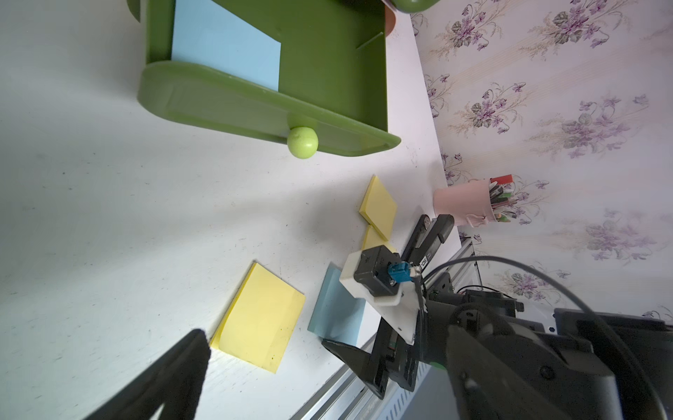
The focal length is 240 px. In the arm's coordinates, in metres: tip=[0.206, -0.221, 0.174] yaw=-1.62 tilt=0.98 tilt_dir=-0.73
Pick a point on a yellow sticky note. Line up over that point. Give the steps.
Yellow sticky note: pixel (256, 328)
Going straight down, the gripper lands at: (207, 299)
Error right in the picture ≈ 0.046 m
Error up in the picture ≈ -0.029 m
Picture right, in the arm's axes = (cos(yaw), sin(yaw)) = (cos(-1.62), sin(-1.62)) = (-0.049, -0.999)
Picture up, in the arm's axes = (-sin(yaw), cos(yaw)) = (0.999, -0.049)
Move = error right * picture right + error up * picture up = 0.046 * (-0.049, -0.999) + (-0.029) * (0.999, -0.049) = (-0.031, -0.045) m
New position = tip + move = (0.206, -0.221) + (-0.031, -0.045) = (0.175, -0.266) m
Length of the move = sqrt((-0.031)^2 + (-0.045)^2) = 0.055 m
Lined up already (within 0.02 m)? 0.055 >= 0.02, so no
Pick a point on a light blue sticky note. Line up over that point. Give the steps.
Light blue sticky note: pixel (216, 40)
Going straight down, the gripper lands at: (207, 299)
Error right in the picture ≈ -0.038 m (as if seen from straight overhead; perspective puts the point's pixel right of the landing spot)
Error up in the picture ≈ 0.170 m
Picture right, in the arm's axes = (cos(yaw), sin(yaw)) = (cos(-1.62), sin(-1.62)) = (-0.049, -0.999)
Picture up, in the arm's axes = (-sin(yaw), cos(yaw)) = (0.999, -0.049)
Move = error right * picture right + error up * picture up = -0.038 * (-0.049, -0.999) + 0.170 * (0.999, -0.049) = (0.172, 0.030) m
New position = tip + move = (0.206, -0.221) + (0.172, 0.030) = (0.378, -0.191) m
Length of the move = sqrt(0.172^2 + 0.030^2) = 0.175 m
Lined up already (within 0.02 m)? 0.175 >= 0.02, so no
